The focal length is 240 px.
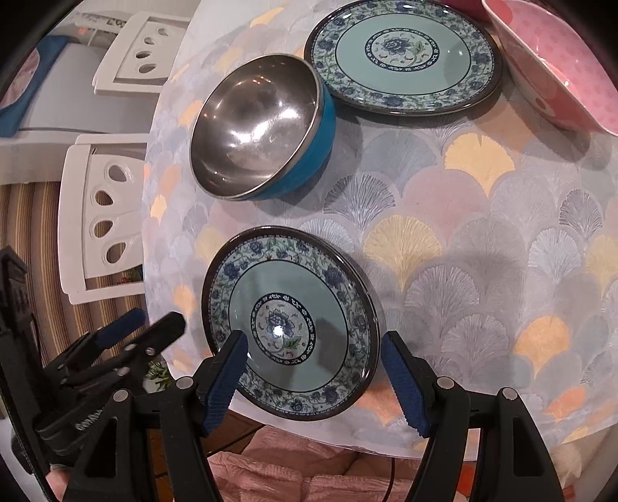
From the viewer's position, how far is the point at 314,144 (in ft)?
0.40

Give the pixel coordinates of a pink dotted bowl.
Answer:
(556, 65)

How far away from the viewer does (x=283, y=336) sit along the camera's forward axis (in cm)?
18.1

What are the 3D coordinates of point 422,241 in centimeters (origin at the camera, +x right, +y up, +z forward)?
(7.5, 1.9, 14.5)

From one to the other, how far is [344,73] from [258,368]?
269 mm

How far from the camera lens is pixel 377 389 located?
6.49 inches

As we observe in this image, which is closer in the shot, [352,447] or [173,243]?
[352,447]

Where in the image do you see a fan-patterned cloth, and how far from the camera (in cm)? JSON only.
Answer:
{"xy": [483, 231], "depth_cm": 12.5}

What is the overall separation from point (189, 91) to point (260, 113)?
0.22m

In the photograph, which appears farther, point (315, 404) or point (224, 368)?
point (315, 404)

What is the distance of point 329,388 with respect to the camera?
0.17 meters

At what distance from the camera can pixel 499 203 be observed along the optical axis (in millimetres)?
117

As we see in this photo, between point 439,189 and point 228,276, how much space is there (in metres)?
0.18

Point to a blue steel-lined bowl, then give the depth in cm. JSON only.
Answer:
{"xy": [258, 127], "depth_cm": 16.2}

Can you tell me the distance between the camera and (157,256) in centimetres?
28.9

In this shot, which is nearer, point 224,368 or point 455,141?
point 224,368

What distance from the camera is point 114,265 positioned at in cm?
37.5

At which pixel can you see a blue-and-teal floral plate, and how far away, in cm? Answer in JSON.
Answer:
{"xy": [294, 285], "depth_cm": 17.0}

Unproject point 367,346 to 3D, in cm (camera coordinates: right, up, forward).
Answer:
(3.8, -5.1, 14.9)

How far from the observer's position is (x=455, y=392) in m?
0.06

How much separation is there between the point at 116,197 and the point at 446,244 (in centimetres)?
55.9
